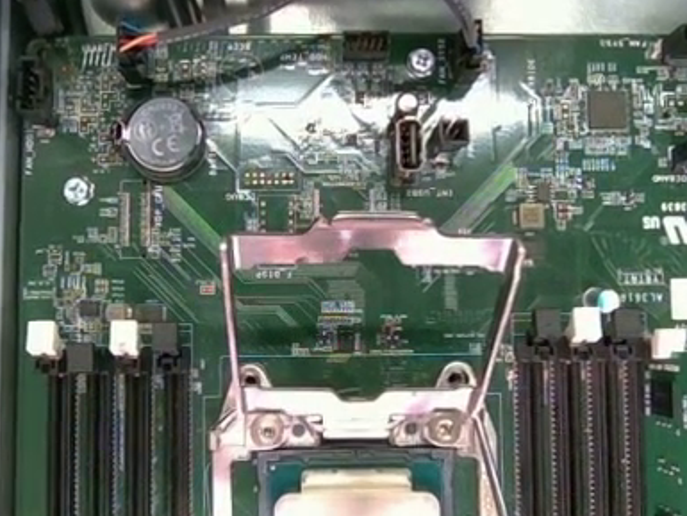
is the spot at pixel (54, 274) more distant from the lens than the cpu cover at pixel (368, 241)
Yes
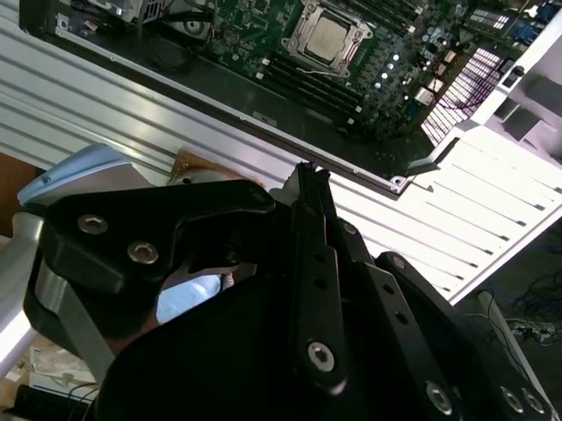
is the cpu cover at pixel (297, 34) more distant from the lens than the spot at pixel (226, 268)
Yes
